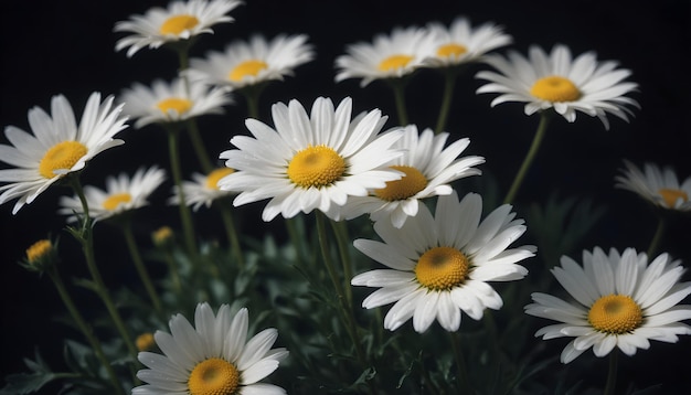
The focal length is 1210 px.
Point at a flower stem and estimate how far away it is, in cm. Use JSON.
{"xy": [140, 265], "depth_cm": 44.1}
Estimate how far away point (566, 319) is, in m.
0.357
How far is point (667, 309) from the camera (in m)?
0.356
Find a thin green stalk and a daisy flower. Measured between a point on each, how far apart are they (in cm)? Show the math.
Thin green stalk: pixel (96, 273), depth ≈ 37.6 cm
Daisy flower: pixel (309, 159), depth ≈ 35.5 cm
Difference across the image ≈ 7.5 cm
Depth difference = 37.6 - 35.5 = 2.1 cm
Straight-line distance = √(difference across the image² + depth difference²) = √(7.5² + 2.1²) = 7.8 cm
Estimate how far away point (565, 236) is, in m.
0.463
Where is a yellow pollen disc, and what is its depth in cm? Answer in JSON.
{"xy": [615, 315], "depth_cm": 35.7}
